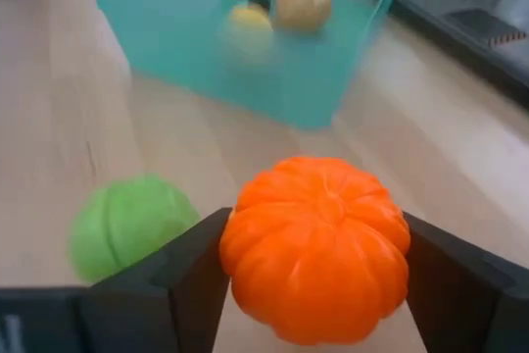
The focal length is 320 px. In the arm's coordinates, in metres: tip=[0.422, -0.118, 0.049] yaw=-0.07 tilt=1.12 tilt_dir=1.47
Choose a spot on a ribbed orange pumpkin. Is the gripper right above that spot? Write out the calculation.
Ribbed orange pumpkin: at (313, 248)
Where the gripper would land: (314, 227)
Offset right in the image ≈ -0.004 m
Offset up in the image ≈ -0.023 m
Image right, in the arm's axes = (cos(yaw), sin(yaw)) = (cos(-0.07), sin(-0.07)) = (0.998, -0.070)
Image up, in the arm's axes = (-sin(yaw), cos(yaw)) = (0.070, 0.998)
Move = offset right × image right + offset up × image up = -0.004 × (0.998, -0.070) + (-0.023) × (0.070, 0.998) = (-0.006, -0.023) m
New position = tip + move = (0.422, -0.118) + (-0.006, -0.023) = (0.416, -0.141) m
Distance to move = √((-0.006)² + (-0.023)²) = 0.024 m
Lined up (within 0.02 m)? 0.024 ≥ 0.02, so no
